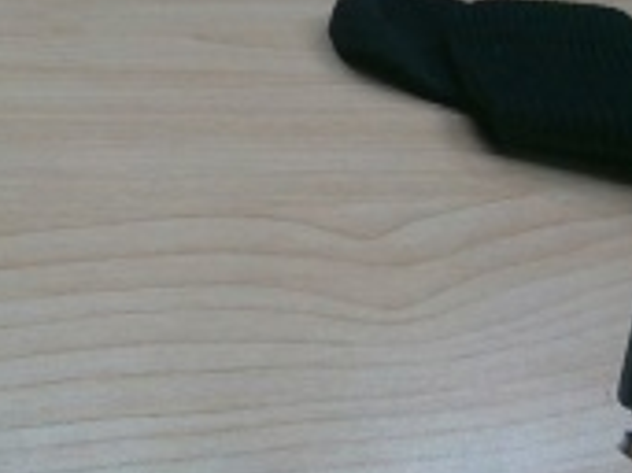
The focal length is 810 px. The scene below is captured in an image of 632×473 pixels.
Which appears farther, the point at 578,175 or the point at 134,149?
the point at 578,175

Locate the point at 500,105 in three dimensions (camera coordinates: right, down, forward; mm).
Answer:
(55, -40, 257)

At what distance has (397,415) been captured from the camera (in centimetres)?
17.6

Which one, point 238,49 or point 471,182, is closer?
point 471,182

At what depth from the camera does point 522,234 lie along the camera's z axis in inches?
9.28

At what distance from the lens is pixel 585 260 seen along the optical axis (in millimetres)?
233

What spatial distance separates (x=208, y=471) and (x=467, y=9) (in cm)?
20.6

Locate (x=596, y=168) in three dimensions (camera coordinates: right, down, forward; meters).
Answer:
(0.087, -0.022, 0.273)

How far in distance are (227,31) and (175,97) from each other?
0.055 metres

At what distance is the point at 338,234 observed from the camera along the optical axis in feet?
0.713

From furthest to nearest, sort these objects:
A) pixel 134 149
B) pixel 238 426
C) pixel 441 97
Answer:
pixel 441 97 > pixel 134 149 > pixel 238 426

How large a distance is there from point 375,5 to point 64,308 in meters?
0.168

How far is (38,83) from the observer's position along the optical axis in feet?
0.792

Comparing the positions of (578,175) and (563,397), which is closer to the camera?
(563,397)

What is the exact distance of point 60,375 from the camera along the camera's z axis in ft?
0.529

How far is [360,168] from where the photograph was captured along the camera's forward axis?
0.244 m

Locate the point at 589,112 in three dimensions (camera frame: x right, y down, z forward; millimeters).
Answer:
(80, -37, 256)

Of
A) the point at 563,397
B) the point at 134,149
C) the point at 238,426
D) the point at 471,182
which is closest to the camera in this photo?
the point at 238,426

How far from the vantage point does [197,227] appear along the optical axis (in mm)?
207

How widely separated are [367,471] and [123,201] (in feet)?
0.306

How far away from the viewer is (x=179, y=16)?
0.296 metres

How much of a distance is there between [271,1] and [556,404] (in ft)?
0.650

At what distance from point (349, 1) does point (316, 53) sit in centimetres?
2.1
